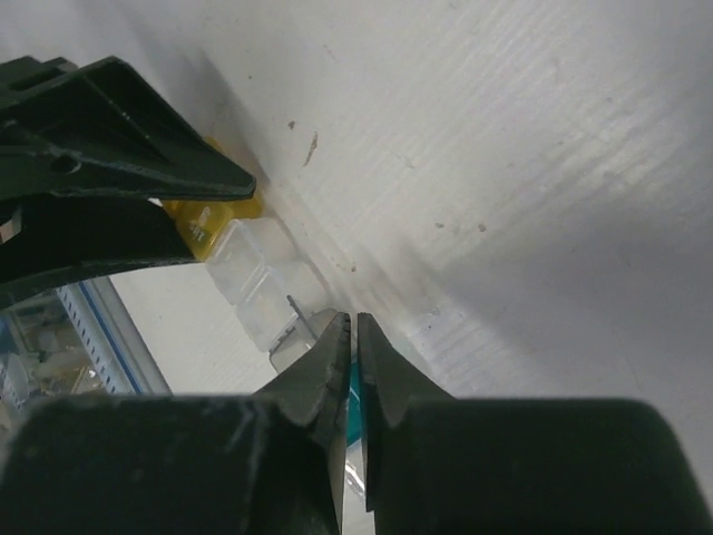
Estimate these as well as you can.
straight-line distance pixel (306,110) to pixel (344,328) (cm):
11.0
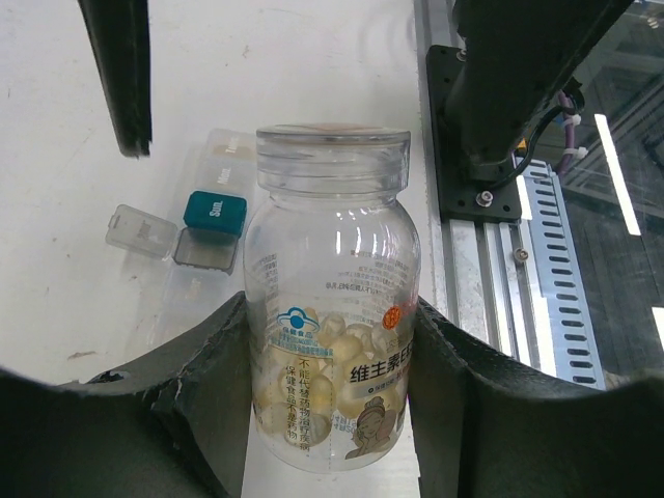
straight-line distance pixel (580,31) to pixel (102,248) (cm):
29.3
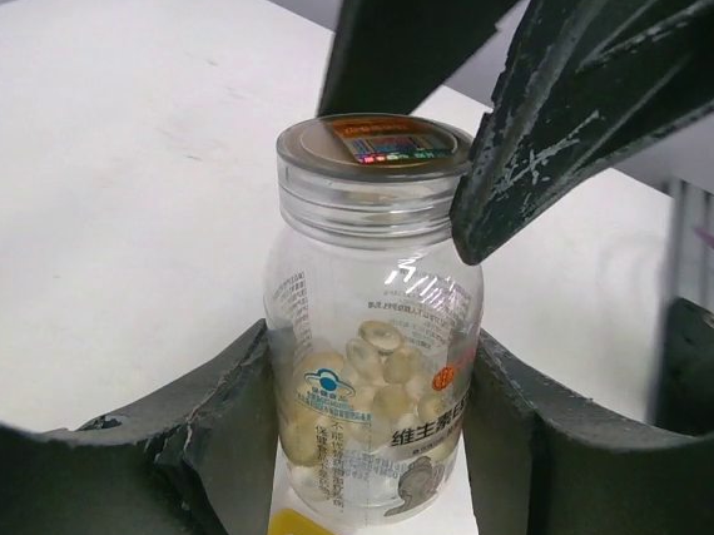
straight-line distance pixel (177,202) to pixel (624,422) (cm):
37.4
